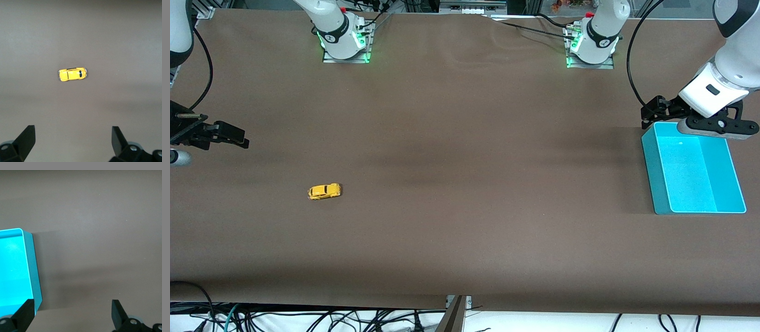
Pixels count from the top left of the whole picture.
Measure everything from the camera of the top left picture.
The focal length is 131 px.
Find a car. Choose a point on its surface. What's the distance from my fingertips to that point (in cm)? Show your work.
Where the fingertips would meet: at (74, 129), depth ≈ 16.4 cm
Car: at (72, 74), depth ≈ 49.9 cm
Ahead = object depth − fingertip depth = 49.9 − 16.4 = 33.5 cm
Right of the fingertips ≈ -2.9 cm
Down from the fingertips ≈ -8.6 cm
Total distance = √(ahead² + right² + down²) = √(33.5² + (-2.9)² + (-8.6)²) = 34.7 cm
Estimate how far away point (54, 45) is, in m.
0.519
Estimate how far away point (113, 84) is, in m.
0.536
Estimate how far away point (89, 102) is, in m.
0.553
